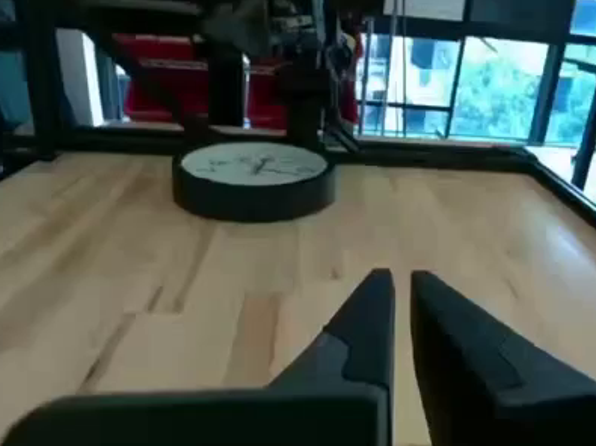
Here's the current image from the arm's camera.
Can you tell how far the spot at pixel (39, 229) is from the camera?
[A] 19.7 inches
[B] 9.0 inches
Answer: [A]
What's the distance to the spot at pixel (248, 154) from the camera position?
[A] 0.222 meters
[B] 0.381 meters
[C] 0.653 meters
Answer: [C]
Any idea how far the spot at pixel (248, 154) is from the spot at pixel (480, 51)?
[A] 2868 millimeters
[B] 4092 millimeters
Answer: [A]
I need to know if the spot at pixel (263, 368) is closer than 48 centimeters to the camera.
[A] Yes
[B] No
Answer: [A]
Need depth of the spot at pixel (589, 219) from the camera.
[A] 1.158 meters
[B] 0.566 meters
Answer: [B]
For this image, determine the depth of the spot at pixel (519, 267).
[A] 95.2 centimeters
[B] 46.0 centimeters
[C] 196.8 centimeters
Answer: [B]
